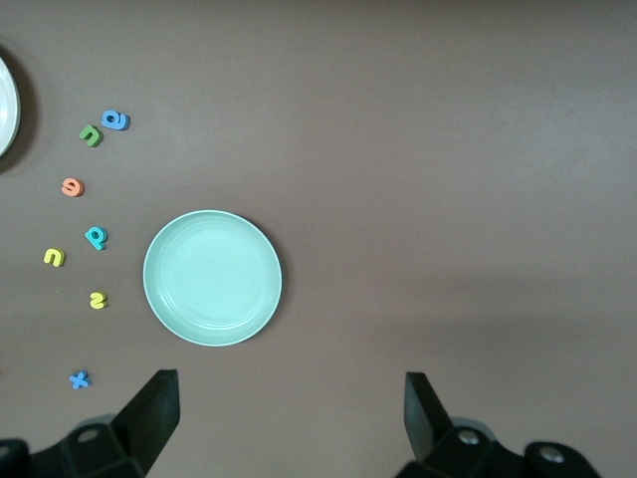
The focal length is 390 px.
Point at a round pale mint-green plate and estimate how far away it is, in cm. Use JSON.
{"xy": [213, 281], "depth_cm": 56.9}
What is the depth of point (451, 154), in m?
0.542
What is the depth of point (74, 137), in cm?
54.9
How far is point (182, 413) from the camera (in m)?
0.602
